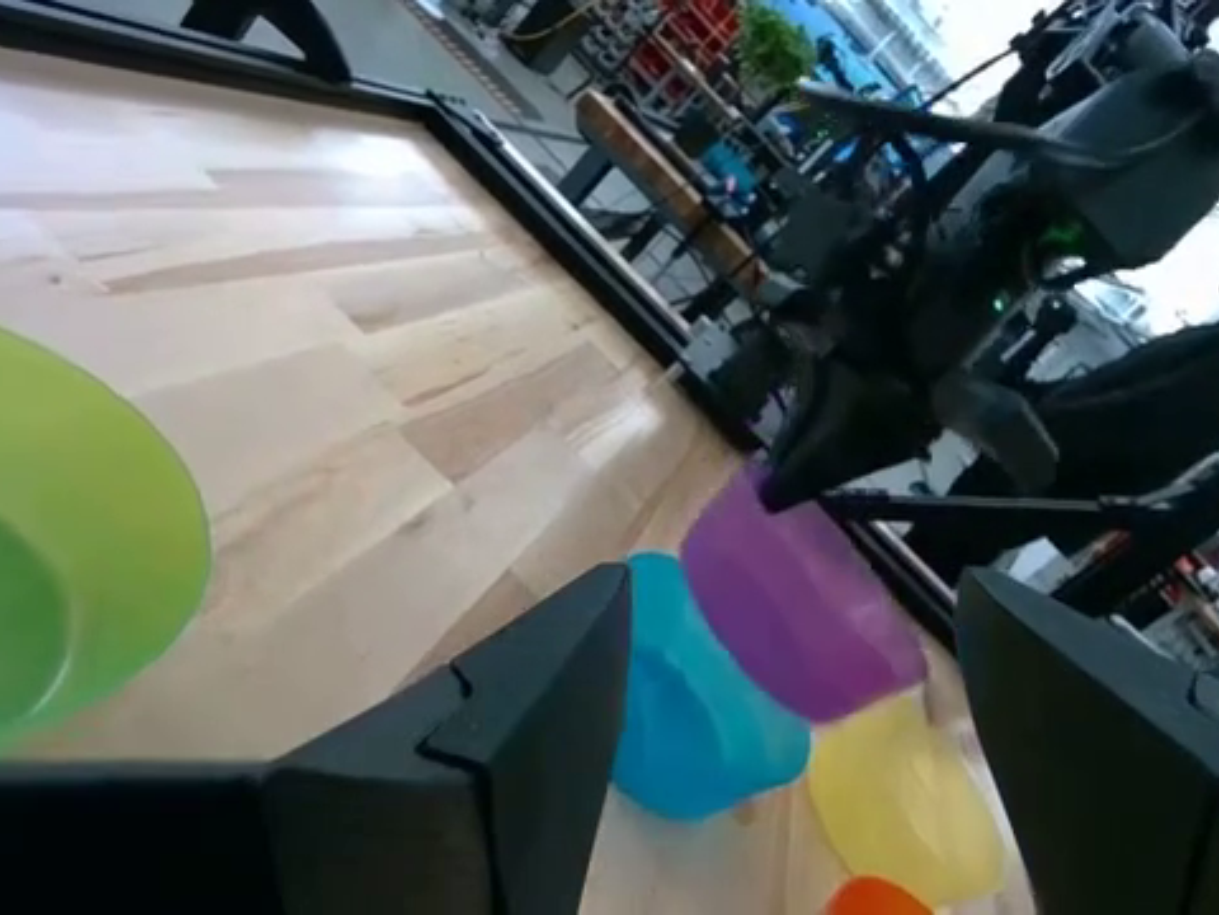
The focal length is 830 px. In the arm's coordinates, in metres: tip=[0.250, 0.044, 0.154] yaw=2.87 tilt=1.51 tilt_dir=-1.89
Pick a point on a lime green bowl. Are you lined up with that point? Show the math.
Lime green bowl: at (59, 509)
Going straight down, the gripper lands: below the image
Gap right in the image ≈ -0.114 m
Gap up in the image ≈ 0.102 m
Image right, in the arm's axes = (cos(yaw), sin(yaw)) = (cos(2.87), sin(2.87)) = (-0.963, 0.268)
Image up, in the arm's axes = (-sin(yaw), cos(yaw)) = (-0.268, -0.963)
Move = gap right * image right + gap up * image up = -0.114 * (-0.963, 0.268) + 0.102 * (-0.268, -0.963) = (0.082, -0.129) m
Target = tip + move = (0.250, 0.044) + (0.082, -0.129) = (0.332, -0.085) m
Length of the move = sqrt(0.082^2 + (-0.129)^2) = 0.153 m
Lined up (within 0.02 m)? 0.153 >= 0.02, so no
